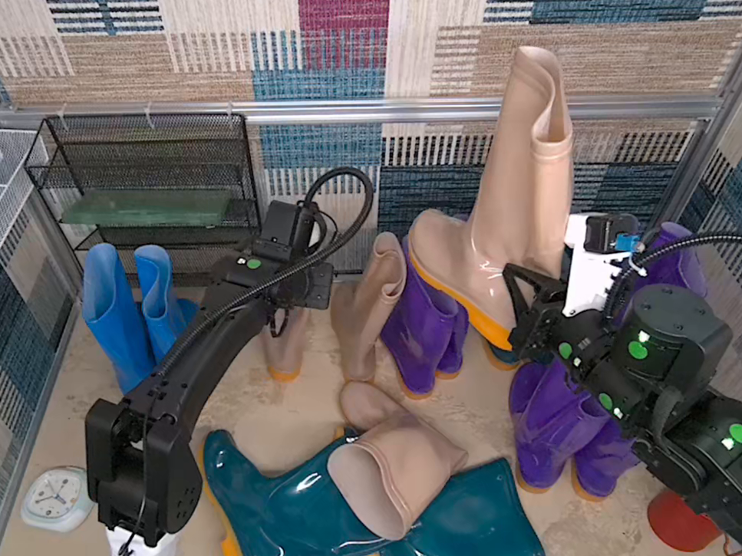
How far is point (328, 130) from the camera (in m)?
1.01
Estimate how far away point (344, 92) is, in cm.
95.7
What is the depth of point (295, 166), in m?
1.07
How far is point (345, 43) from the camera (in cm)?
89.0
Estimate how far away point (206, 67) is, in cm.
91.4
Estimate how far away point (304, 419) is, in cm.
102.2
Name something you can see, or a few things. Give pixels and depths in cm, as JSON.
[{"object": "blue boot standing left", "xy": [109, 307], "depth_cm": 82.6}, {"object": "green pad on shelf", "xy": [91, 207], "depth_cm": 99.7}]
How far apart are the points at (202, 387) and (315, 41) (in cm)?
59.9
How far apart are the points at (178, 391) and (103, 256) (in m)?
0.47
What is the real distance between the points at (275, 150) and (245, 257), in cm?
44.9
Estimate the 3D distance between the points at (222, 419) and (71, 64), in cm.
61.7
